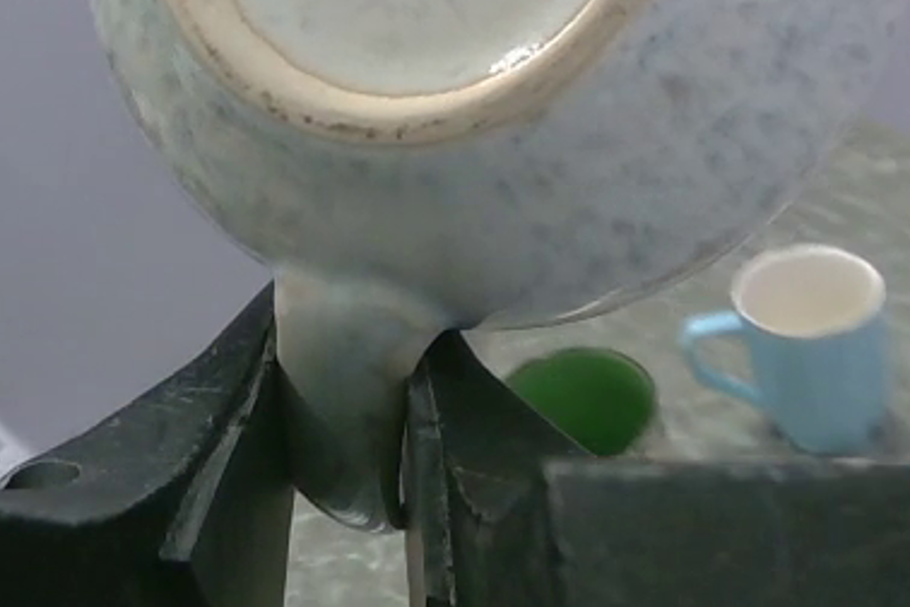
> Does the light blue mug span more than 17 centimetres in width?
no
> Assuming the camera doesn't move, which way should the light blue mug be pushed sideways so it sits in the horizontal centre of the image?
left
